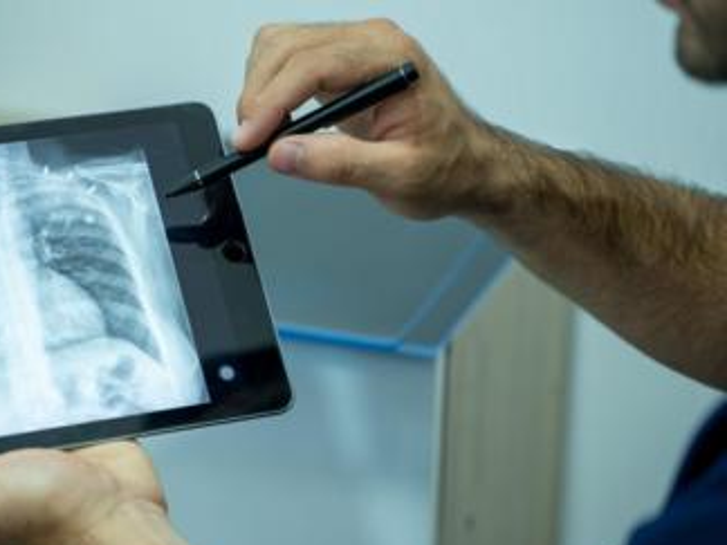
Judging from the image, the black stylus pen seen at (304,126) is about 4.4 inches long.
